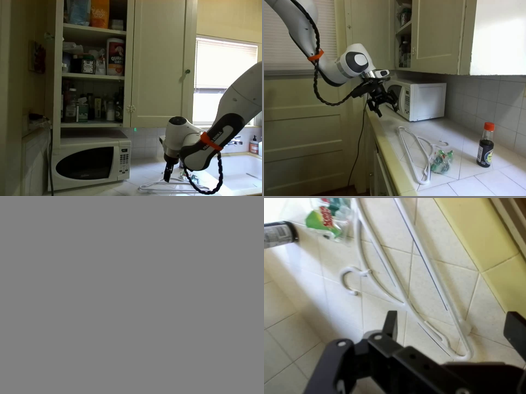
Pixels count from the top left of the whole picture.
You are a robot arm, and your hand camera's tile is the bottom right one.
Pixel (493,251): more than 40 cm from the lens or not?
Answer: No
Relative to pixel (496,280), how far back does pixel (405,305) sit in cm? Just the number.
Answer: 10.7
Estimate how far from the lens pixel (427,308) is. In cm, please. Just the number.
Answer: 35.2
